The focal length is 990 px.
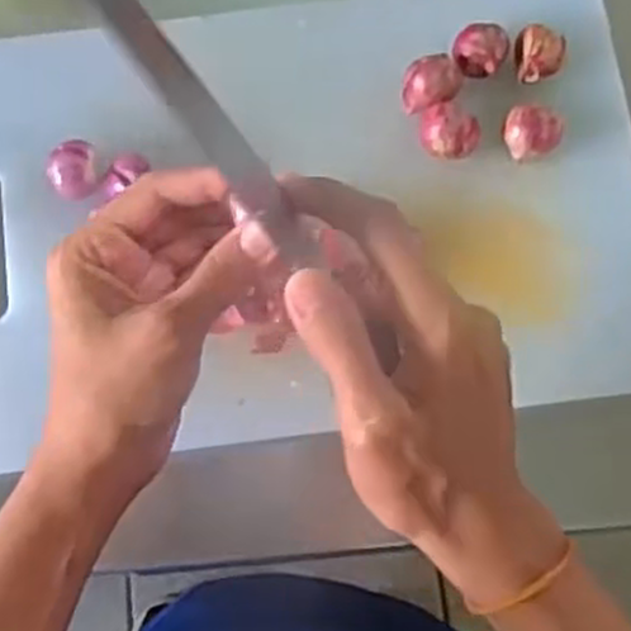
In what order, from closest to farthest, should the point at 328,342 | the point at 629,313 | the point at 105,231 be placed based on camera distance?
1. the point at 328,342
2. the point at 105,231
3. the point at 629,313

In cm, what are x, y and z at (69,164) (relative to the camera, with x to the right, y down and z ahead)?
(-12.0, -7.4, 48.1)

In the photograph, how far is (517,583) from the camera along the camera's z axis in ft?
1.07

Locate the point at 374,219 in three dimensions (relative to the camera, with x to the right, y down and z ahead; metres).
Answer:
(0.019, -0.031, 0.325)

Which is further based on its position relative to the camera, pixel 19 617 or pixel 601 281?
pixel 601 281

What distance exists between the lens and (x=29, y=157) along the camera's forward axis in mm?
506

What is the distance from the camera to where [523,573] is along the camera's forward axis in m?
0.33

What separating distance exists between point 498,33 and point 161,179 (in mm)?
230

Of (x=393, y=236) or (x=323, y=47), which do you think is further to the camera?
(x=323, y=47)

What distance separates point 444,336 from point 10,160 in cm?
28.5

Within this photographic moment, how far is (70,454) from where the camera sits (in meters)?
0.33

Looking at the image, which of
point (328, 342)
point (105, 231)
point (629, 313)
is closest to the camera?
point (328, 342)

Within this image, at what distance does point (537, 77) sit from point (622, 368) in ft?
0.49

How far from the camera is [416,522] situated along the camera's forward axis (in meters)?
0.32

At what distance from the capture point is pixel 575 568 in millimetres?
337

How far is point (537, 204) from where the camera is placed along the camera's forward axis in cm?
49.1

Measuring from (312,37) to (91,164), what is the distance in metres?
0.14

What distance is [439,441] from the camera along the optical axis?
1.029 feet

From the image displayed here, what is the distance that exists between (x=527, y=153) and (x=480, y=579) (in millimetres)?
245

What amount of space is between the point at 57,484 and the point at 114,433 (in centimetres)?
2.6

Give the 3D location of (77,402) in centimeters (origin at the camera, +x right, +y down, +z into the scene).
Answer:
(-8.1, 3.0, 33.3)

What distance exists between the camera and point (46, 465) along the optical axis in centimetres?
33.2
